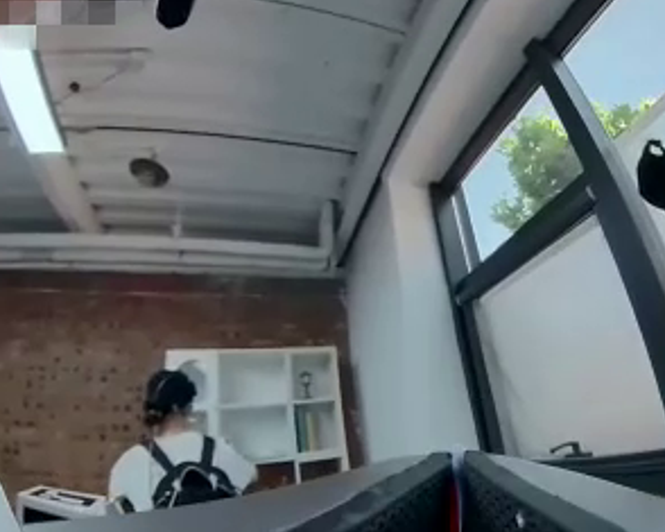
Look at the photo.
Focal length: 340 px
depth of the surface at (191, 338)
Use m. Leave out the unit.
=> 2.36
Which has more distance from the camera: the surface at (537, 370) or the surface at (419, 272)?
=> surface at (419, 272)
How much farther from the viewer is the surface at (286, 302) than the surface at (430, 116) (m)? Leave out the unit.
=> 1.16
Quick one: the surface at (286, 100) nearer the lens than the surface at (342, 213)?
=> Yep.
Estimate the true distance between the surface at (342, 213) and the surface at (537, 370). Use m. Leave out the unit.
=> 1.64
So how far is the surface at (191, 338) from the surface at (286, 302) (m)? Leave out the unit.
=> 0.69
